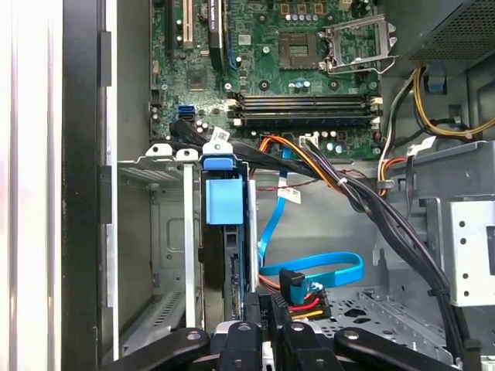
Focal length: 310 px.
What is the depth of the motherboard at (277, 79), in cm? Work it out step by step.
Physical size ≈ 24.4 cm
Opposite edges: (151, 79), (378, 79)
Size in the image = 378 − 151 = 227 px
Distance from the camera = focal length × physical size ÷ size in the image = 310 × 24.4 ÷ 227 = 33.3 cm
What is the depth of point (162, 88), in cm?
32.0
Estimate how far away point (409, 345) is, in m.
0.212
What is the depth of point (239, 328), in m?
0.114
